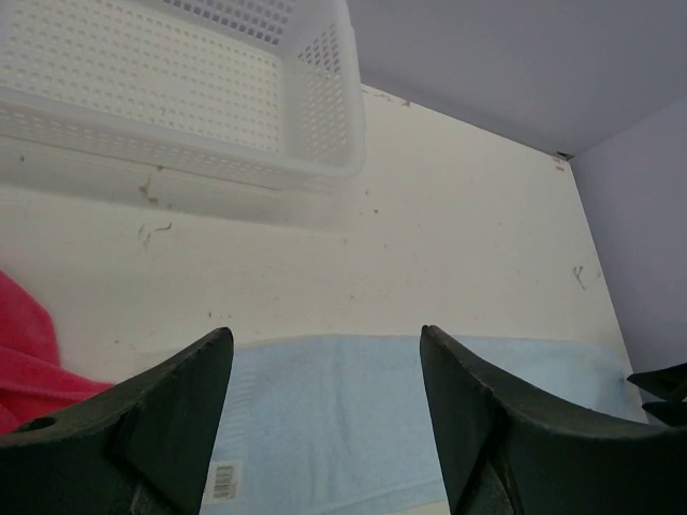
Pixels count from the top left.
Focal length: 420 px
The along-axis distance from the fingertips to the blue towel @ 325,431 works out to 64 millimeters.
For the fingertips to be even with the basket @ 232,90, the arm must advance 382 millimeters.
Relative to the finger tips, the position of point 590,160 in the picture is higher.
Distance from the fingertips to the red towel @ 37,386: 242 millimeters.
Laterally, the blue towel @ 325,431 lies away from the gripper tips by 15 millimeters left.
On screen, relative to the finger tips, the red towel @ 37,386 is lower.
